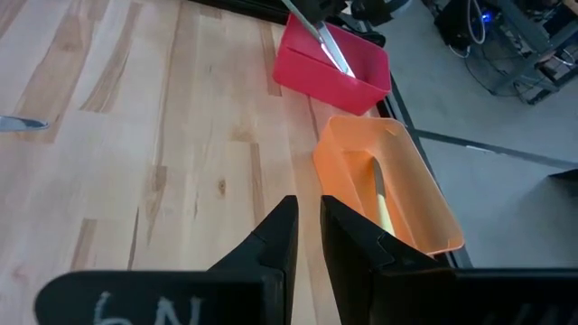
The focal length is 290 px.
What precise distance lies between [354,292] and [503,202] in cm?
235.1

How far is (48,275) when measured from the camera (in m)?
0.240

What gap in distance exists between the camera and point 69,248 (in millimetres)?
254

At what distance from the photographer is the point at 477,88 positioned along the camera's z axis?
2.758 meters

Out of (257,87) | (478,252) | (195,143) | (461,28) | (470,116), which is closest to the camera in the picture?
(195,143)

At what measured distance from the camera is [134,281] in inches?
1.37

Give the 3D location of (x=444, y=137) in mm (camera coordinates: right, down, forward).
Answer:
(1130, -176, 2110)

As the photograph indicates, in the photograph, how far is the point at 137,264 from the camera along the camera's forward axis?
0.266 meters

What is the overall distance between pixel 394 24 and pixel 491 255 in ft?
7.441

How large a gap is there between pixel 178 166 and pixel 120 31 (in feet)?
0.784

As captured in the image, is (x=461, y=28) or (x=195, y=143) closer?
(x=195, y=143)

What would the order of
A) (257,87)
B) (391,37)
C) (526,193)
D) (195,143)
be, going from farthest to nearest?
(391,37) → (526,193) → (257,87) → (195,143)

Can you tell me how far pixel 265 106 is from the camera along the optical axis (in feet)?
1.429

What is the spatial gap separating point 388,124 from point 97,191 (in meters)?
0.361

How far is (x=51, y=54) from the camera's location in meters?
0.356

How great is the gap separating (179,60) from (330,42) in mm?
229

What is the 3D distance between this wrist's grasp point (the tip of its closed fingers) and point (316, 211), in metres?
0.260

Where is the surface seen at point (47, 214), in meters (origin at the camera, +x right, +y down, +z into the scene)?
(-0.215, 0.047, 0.262)

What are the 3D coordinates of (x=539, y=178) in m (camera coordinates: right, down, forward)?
(1.952, 0.125, 2.263)

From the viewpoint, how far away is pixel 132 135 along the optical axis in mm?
334

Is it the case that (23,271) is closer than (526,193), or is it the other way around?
(23,271)

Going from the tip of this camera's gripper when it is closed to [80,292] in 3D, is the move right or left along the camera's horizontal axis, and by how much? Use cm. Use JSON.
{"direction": "left", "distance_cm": 3.5}

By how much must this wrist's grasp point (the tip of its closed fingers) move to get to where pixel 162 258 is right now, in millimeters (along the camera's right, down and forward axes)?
(-128, 72, 167)

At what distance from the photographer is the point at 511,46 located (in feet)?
10.383

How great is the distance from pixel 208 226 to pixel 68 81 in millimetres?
240

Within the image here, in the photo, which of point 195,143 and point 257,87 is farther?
point 257,87

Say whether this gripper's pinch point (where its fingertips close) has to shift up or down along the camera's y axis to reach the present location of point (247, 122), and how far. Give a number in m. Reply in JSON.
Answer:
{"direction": "up", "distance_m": 0.073}
